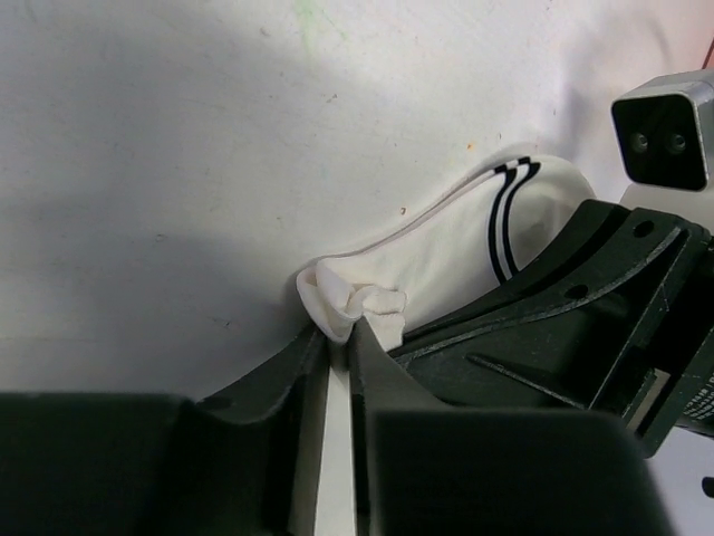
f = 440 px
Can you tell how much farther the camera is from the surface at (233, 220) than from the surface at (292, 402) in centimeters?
3.8 centimeters
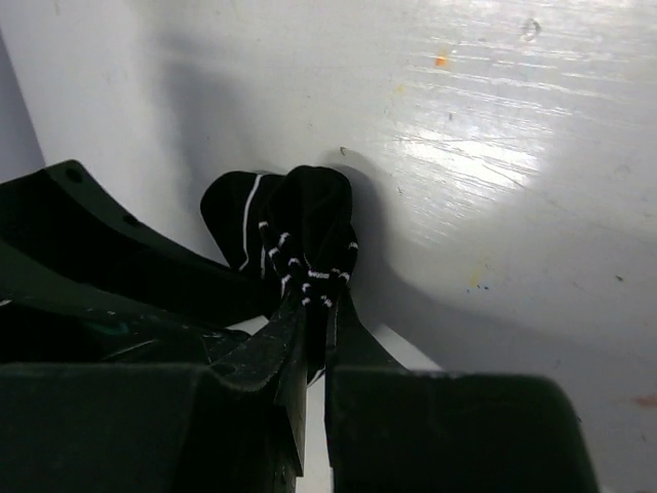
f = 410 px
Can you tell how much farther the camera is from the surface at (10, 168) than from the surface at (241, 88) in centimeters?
35.0 centimeters
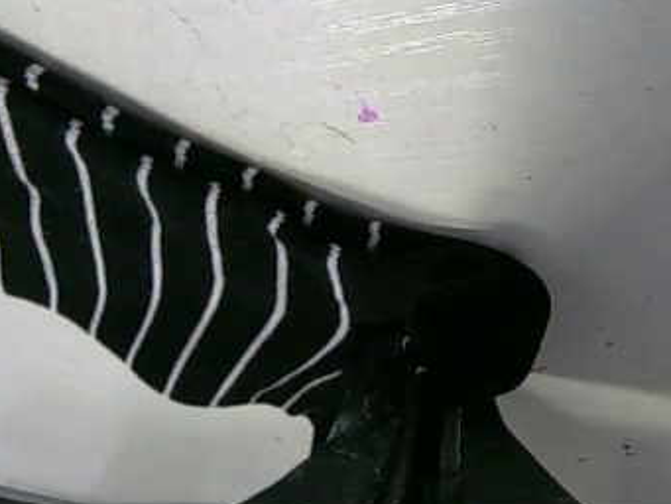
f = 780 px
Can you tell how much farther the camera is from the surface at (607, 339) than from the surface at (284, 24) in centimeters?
3.1 centimeters
